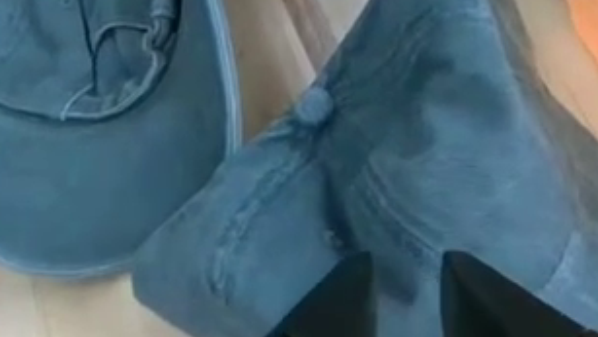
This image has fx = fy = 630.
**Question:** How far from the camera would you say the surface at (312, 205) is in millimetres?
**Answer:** Roughly 238 mm.

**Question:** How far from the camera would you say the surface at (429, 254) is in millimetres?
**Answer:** Roughly 185 mm.

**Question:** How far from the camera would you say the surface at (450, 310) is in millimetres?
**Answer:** Roughly 93 mm.

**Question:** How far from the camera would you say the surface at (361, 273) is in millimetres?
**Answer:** Roughly 95 mm.

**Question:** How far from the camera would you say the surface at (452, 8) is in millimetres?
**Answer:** Roughly 215 mm.

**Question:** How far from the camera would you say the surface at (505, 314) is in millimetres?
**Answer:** Roughly 77 mm.

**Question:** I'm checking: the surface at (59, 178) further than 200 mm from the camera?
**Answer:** Yes

